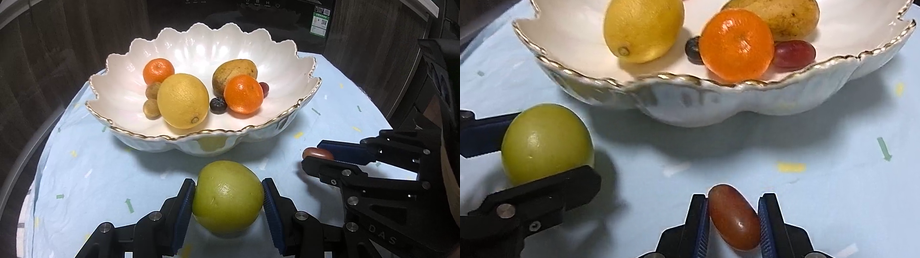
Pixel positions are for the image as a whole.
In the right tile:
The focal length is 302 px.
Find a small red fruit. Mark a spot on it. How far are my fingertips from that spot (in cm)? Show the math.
Where the fingertips would meet: at (735, 206), depth ≈ 12.9 cm
Small red fruit: at (735, 224), depth ≈ 11.0 cm
Ahead = object depth - fingertip depth = 11.0 - 12.9 = -1.9 cm
Right of the fingertips ≈ 0.0 cm
Down from the fingertips ≈ 0.2 cm
Straight-line distance = √(ahead² + right² + down²) = √((-1.9)² + 0.0² + 0.2²) = 1.9 cm
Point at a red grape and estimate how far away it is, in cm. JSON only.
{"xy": [793, 54], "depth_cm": 18.8}
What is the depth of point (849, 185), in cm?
15.1
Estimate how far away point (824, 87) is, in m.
0.12
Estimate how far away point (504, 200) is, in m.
0.08
